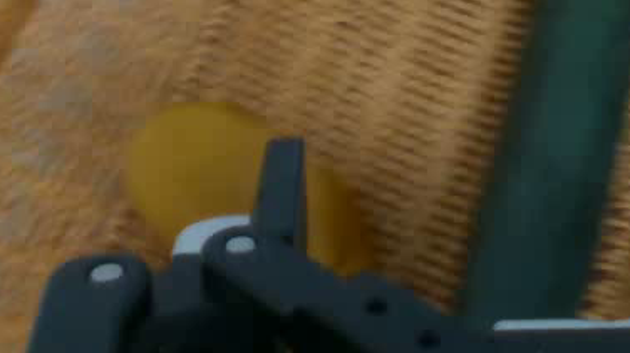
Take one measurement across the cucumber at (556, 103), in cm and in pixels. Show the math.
Actual size: about 3.3 cm
Edges: (513, 92), (624, 120)
Apparent size = sqrt((624 - 513)^2 + (120 - 92)^2) = 114 px
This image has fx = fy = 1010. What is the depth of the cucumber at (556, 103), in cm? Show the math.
Depth = focal length * actual size / apparent size = 1010 * 3.3 / 114 = 29.2 cm
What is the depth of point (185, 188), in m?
0.311
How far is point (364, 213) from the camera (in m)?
0.341
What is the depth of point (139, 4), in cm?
37.0
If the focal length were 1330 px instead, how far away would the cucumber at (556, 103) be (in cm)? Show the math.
Depth = focal length * actual size / apparent size = 1330 * 3.3 / 114 = 38.5 cm
